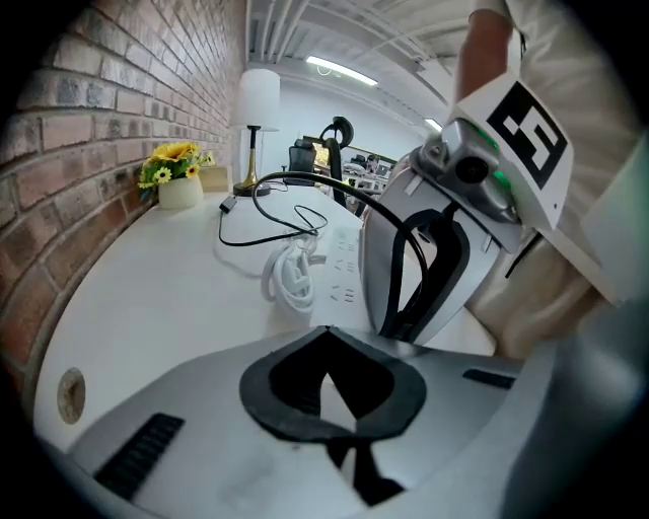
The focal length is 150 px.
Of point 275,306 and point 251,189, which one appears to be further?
point 251,189

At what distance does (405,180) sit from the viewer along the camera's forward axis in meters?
0.100

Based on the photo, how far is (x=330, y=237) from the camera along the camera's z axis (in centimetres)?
29.8

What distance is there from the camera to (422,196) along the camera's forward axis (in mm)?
99

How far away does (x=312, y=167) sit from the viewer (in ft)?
8.899

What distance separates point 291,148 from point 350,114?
209.4 centimetres

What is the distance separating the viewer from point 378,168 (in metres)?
3.134

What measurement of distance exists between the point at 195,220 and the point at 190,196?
11.8cm

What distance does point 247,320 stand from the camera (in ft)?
0.436

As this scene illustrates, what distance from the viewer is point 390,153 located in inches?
156.64

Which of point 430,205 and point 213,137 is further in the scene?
point 213,137

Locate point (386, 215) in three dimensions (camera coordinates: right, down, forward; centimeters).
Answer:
(4.0, -2.5, 9.4)

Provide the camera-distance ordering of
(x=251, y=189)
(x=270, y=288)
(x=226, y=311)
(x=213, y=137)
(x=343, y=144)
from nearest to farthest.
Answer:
(x=226, y=311) < (x=270, y=288) < (x=251, y=189) < (x=343, y=144) < (x=213, y=137)

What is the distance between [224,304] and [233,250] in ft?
0.331

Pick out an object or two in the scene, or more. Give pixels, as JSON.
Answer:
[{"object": "brick wall", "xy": [92, 133]}]

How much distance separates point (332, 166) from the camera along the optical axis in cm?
65.8

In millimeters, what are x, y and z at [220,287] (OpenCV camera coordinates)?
(-124, 39, 157)

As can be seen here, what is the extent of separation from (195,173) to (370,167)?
390.7 cm
